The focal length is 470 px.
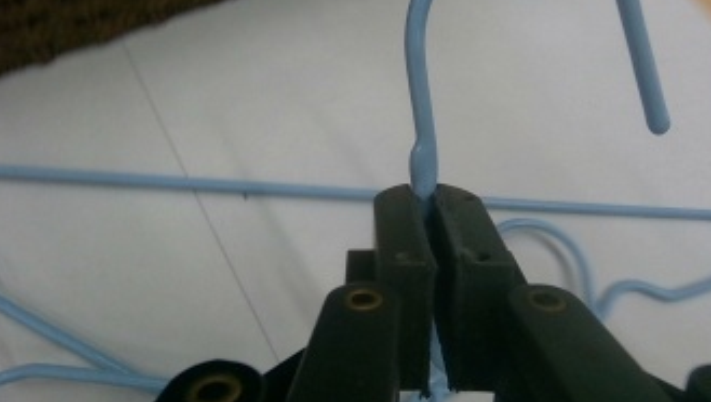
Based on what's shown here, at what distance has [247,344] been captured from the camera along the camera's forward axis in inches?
7.16

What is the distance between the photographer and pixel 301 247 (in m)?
0.198

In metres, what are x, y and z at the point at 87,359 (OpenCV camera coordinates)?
(-0.099, 0.059, 0.177)

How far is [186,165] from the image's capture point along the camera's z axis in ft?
0.689

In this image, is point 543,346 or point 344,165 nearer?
point 543,346

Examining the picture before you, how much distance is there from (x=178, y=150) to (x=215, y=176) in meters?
0.021

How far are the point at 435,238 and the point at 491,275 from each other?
2.2 cm

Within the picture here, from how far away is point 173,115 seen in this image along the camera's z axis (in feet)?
0.718

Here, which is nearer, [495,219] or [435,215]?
[435,215]

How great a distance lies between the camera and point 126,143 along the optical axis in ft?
0.696

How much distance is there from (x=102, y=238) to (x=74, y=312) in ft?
0.098

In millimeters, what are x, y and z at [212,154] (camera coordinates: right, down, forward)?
(-63, -21, 213)

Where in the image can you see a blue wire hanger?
[422, 106]

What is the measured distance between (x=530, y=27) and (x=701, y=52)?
9.8 cm

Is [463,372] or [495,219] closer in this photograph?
[463,372]

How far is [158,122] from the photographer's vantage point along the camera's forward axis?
0.713 feet

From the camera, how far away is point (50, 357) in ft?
0.581

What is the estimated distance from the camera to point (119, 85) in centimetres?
22.4
